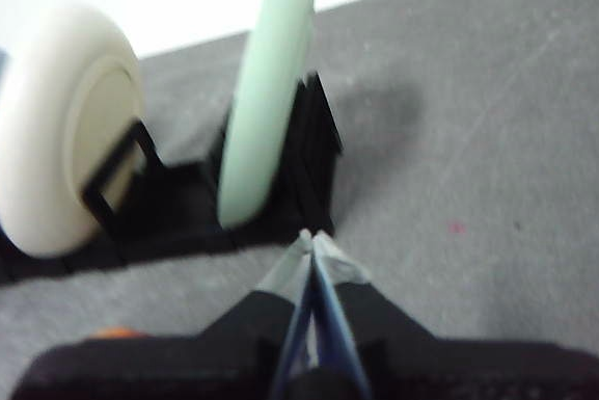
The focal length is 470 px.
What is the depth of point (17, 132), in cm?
28.7
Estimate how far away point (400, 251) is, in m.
0.311
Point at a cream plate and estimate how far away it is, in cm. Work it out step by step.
Location: (62, 127)
Edges: (13, 243), (103, 13)
Size in pixels = sqrt((103 - 13)**2 + (243 - 13)**2) = 247 px
Physical size ~ 17.8 cm
Distance from the camera = focal length * physical size / size in pixels = 470 * 17.8 / 247 = 33.9 cm
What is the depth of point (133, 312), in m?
0.341
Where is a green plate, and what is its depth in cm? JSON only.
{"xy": [269, 80], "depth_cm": 25.5}
